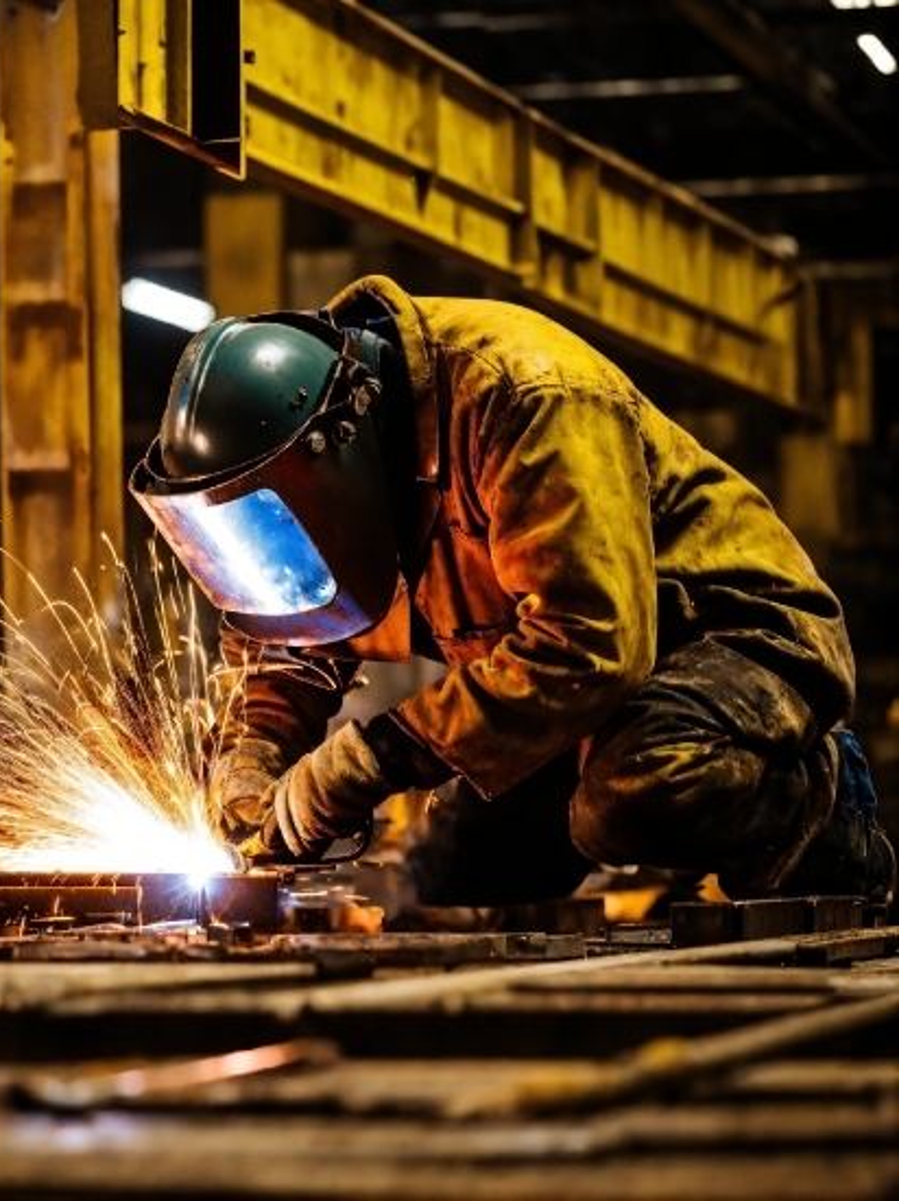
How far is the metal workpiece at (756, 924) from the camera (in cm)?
367.8
